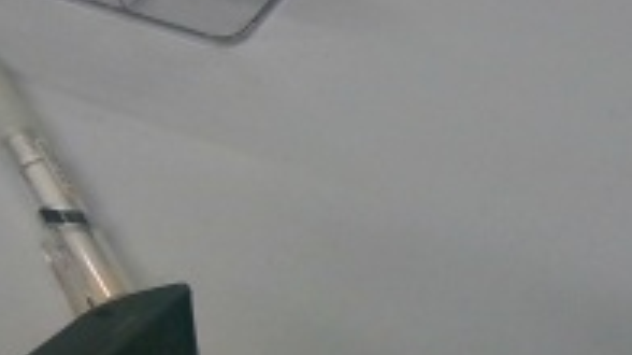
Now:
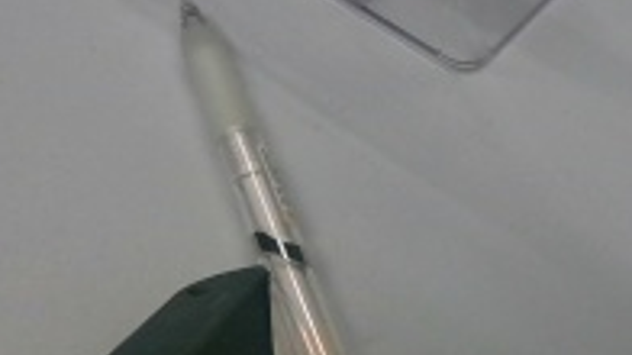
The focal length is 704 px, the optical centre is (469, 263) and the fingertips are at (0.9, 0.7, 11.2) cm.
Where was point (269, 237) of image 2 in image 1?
[52, 210]
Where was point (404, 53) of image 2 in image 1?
[174, 41]
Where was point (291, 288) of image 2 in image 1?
[77, 250]
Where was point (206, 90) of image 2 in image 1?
out of view
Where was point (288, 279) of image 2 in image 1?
[73, 242]
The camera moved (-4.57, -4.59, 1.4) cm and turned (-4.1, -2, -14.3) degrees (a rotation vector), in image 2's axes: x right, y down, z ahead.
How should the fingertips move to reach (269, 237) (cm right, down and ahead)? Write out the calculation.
In image 1: (52, 210)
Lens distortion: small
With the camera's turn undone = (52, 210) rotated by (4.1, 2, 14.3) degrees = (111, 63)
Parallax in y = 63 − 237 = -174 px
Pixels from centre = 63 − 263 = -200 px
Depth = (focal length × move down − pixels from centre × move ahead) / parallax = (704 × (-4.59) − (-200) × 1.4) / (-174) = (-3231.36 − (-280)) / (-174) = -2951.36 / (-174) = 17.0 cm
Right of the camera = (x − centre x) × depth / focal length = (269 − 469) × 17.0 / 704 = -4.8 cm
Down from the camera = (y − centre y) × depth / focal length = (237 − 263) × 17.0 / 704 = -0.6 cm
Offset = (right, down, depth) − fingertips = (-4.8, -0.6, 17.0) − (0.9, 0.7, 11.2) = (-5.7, -1.3, 5.8) cm
Between the fingers? no
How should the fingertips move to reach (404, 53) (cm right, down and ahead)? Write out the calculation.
In image 1: (174, 41)
Lens distortion: small
With the camera's turn undone = (174, 41) rotated by (4.1, 2, 14.3) degrees = (265, -77)
Parallax in x = 265 − 404 = -139 px
Pixels from centre = 265 − 469 = -204 px
Depth = (focal length × move right − pixels from centre × move ahead) / parallax = (704 × (-4.57) − (-204) × 1.4) / (-139) = (-3217.28 − (-285.6)) / (-139) = -2931.68 / (-139) = 21.1 cm
Right of the camera = (x − centre x) × depth / focal length = (404 − 469) × 21.1 / 704 = -1.9 cm
Down from the camera = (y − centre y) × depth / focal length = (53 − 263) × 21.1 / 704 = -6.3 cm
Offset = (right, down, depth) − fingertips = (-1.9, -6.3, 21.1) − (0.9, 0.7, 11.2) = (-2.8, -7.0, 9.9) cm
Between the fingers? no
